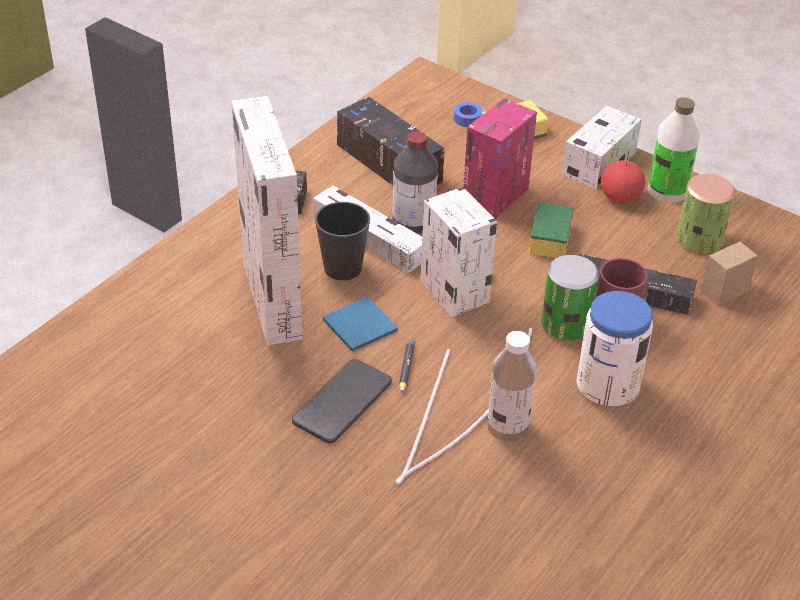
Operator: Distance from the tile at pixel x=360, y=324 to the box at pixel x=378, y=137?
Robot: 39 centimeters
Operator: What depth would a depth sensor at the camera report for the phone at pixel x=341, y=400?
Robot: 185 centimeters
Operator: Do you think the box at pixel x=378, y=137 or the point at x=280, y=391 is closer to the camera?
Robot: the point at x=280, y=391
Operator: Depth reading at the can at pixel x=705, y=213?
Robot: 205 centimeters
